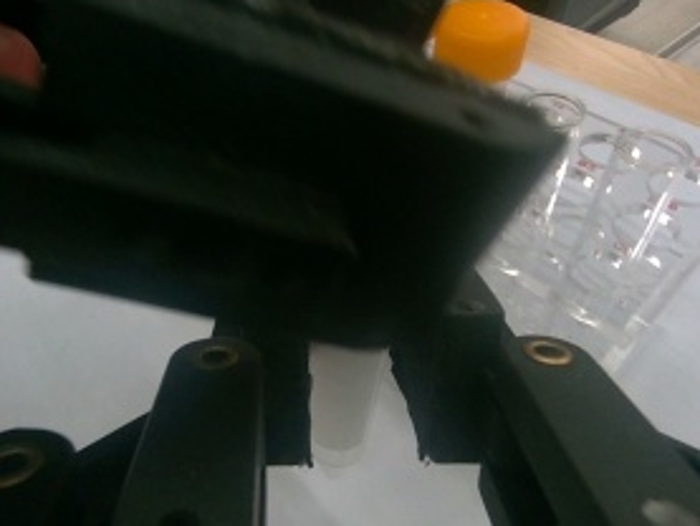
Where along the depth axis is the spot at 615,431, counting from the camera? Tell me briefly. -> 0.068 metres.
Is the spot at 471,421 nearer the camera than the spot at 165,522, or is it the reverse? Answer in a sentence. -> I'd say the spot at 165,522.
Quick one: depth of the spot at 390,428? Answer in a sentence. -> I'd say 0.190 metres.
Find the depth of the spot at 559,486. Tell me briefly. -> Maybe 0.065 metres.
What's the straight distance from the spot at 289,519 over to the spot at 228,405? Tell me briefly. -> About 0.116 metres, straight-line.
